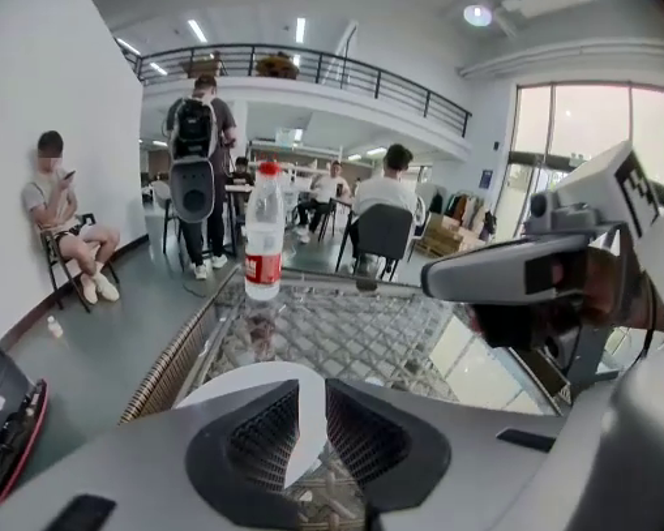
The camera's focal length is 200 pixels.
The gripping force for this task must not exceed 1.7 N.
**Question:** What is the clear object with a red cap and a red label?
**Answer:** A plastic bottle

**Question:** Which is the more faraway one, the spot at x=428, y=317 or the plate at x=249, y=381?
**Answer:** The spot at x=428, y=317

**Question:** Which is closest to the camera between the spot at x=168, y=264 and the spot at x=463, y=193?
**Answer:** The spot at x=168, y=264

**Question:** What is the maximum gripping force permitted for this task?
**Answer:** The maximum permitted gripping force is 1.7 N.

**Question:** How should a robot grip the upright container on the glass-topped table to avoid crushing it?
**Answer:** Gently, around its middle

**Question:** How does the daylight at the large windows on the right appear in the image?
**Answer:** Very bright and overexposed

